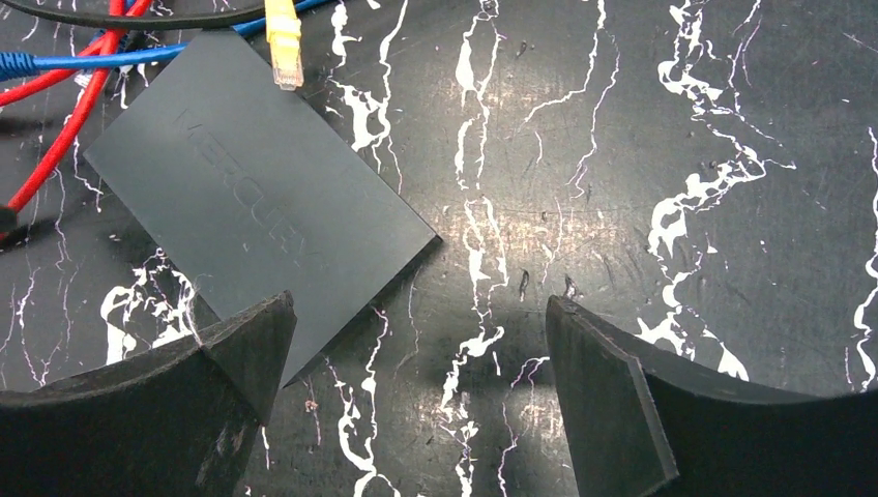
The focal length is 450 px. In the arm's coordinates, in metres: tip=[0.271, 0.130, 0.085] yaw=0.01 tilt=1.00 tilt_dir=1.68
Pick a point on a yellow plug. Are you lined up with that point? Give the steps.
Yellow plug: at (282, 20)
Spot straight below the gripper: (445, 306)
Gap right in the image ≈ -0.064 m
Gap up in the image ≈ 0.126 m
Image right, in the arm's axes = (cos(yaw), sin(yaw)) = (cos(0.01), sin(0.01)) = (1.000, 0.010)
Image up, in the arm's axes = (-sin(yaw), cos(yaw)) = (-0.010, 1.000)
Move = gap right × image right + gap up × image up = -0.064 × (1.000, 0.010) + 0.126 × (-0.010, 1.000) = (-0.065, 0.125) m
Target = tip + move = (0.271, 0.130) + (-0.065, 0.125) = (0.206, 0.255) m
Distance to move = √((-0.065)² + 0.125²) = 0.141 m
Lined up (within 0.02 m)? 0.141 ≥ 0.02, so no
